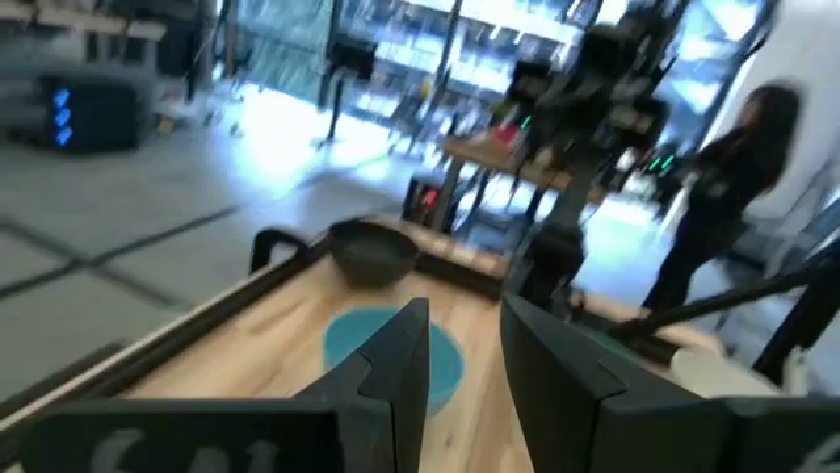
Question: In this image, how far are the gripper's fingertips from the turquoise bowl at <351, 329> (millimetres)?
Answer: 387

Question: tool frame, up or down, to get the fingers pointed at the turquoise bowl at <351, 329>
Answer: down

